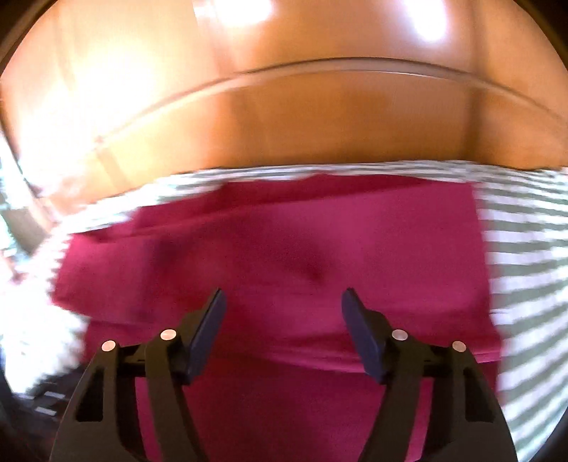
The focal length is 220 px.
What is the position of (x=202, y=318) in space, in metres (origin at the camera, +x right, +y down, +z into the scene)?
(-0.035, 0.034, 0.085)

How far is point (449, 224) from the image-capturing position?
14.0 centimetres

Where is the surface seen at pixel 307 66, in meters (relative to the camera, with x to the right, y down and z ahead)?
(0.032, -0.230, 0.227)

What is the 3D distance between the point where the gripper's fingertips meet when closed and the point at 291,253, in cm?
4.0

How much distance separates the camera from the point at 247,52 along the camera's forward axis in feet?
0.708

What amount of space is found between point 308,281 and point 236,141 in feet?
0.928

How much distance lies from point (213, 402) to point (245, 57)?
375 mm

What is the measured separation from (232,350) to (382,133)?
1.103ft

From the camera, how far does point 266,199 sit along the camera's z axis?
0.741 feet

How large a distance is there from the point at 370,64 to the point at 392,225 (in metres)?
0.230

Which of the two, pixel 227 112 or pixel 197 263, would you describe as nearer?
pixel 197 263

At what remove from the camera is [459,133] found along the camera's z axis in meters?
0.241

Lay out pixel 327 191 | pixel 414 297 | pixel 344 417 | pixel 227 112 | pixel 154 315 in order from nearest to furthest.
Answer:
pixel 344 417 < pixel 414 297 < pixel 154 315 < pixel 327 191 < pixel 227 112

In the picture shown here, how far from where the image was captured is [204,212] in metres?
0.232

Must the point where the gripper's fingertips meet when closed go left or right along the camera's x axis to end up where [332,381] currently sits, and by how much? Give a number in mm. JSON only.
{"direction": "right", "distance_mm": 29}

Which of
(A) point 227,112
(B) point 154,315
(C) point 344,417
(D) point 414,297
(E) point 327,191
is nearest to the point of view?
(C) point 344,417

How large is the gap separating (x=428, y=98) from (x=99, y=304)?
0.509 m

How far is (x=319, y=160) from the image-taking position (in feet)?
1.119

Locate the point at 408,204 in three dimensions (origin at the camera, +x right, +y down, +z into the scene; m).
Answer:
(0.102, -0.028, 0.158)

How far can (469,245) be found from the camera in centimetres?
12.7

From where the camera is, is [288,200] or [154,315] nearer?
[154,315]

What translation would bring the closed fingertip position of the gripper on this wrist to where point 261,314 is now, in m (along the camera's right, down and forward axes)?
(-0.016, 0.014, 0.013)

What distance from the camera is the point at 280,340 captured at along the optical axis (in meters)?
0.133

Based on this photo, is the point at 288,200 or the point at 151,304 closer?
the point at 151,304

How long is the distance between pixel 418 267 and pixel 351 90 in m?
0.251

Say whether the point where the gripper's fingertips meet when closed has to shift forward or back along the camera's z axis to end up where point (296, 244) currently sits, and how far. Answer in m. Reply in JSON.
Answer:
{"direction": "forward", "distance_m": 0.032}

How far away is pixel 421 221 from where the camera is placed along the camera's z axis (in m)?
0.148
